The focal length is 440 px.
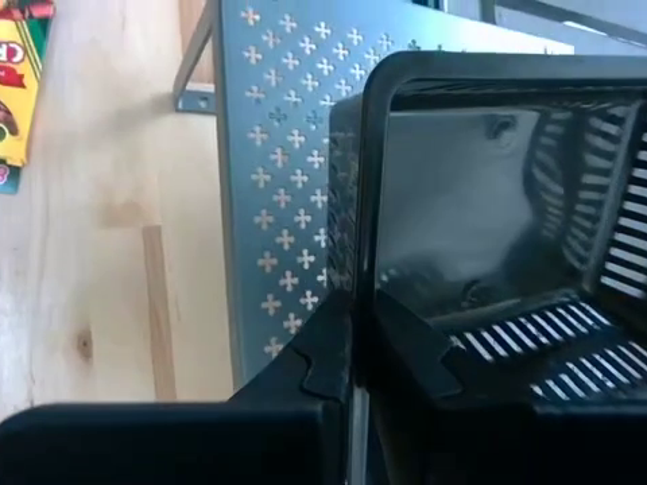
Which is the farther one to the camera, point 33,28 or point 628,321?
point 33,28

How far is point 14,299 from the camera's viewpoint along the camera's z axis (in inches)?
9.34

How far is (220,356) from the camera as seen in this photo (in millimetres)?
284

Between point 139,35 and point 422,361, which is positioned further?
point 139,35

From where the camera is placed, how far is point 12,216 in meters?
0.240

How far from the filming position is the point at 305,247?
0.595 ft

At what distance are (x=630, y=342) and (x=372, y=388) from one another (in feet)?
0.453

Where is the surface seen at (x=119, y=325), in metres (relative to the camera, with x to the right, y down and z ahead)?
(-0.121, 0.049, 0.259)

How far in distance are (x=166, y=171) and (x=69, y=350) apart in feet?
0.391

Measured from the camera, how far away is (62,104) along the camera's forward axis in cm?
25.6

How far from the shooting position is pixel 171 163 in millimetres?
281

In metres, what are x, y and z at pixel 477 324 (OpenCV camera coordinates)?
(0.061, 0.032, 0.174)

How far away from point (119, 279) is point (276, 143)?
0.146 meters

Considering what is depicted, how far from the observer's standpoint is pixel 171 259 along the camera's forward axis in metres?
0.275

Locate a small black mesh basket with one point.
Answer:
(543, 231)

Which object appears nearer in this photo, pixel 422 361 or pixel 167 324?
pixel 422 361

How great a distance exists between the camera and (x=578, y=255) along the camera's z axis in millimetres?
187

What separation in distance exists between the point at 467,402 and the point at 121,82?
0.285 metres
